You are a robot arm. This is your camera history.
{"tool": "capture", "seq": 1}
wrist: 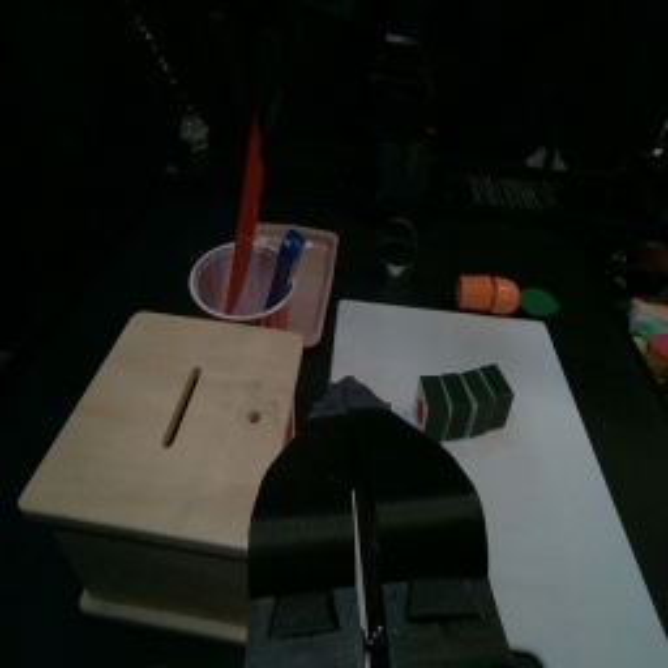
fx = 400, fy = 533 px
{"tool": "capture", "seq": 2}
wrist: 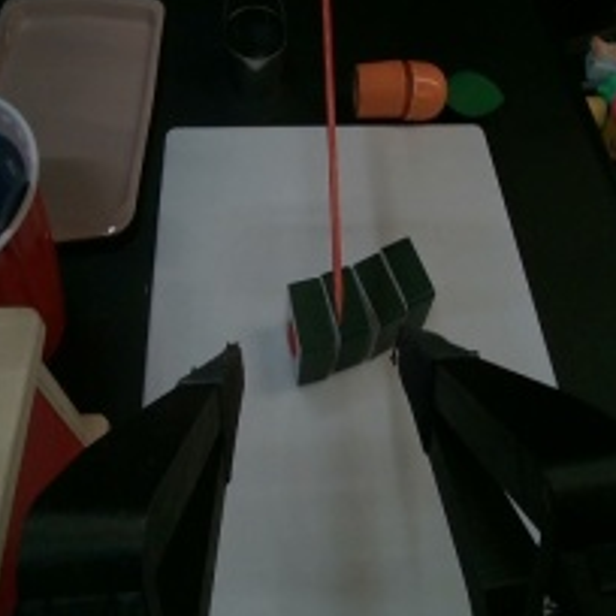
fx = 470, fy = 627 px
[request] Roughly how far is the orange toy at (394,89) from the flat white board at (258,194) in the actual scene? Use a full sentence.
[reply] The distance separating the orange toy at (394,89) and the flat white board at (258,194) is roughly 15.4cm.
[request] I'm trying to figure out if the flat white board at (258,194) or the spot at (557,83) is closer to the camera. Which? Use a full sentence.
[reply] Comparing how far the flat white board at (258,194) and the spot at (557,83) are from the camera, the nearer is the flat white board at (258,194).
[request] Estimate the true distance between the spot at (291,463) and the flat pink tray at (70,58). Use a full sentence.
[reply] From the spot at (291,463) to the flat pink tray at (70,58) it is 38.5cm.
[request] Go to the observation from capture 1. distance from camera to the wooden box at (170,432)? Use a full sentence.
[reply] Relative to the camera, the wooden box at (170,432) sits at a depth of 27.1cm.
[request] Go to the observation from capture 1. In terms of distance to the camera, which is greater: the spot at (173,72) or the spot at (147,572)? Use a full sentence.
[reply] From the camera's viewpoint, the farther of the spot at (173,72) and the spot at (147,572) is the spot at (173,72).
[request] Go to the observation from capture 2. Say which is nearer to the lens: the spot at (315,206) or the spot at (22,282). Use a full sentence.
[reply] The spot at (315,206) and the spot at (22,282) differ in depth, and the closer of them is the spot at (22,282).
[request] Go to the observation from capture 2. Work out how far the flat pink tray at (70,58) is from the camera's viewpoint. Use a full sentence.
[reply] Relative to the camera, the flat pink tray at (70,58) sits at a depth of 46.5cm.
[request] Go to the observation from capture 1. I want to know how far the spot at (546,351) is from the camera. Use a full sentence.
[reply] The distance between the lens and the spot at (546,351) is 51.1cm.
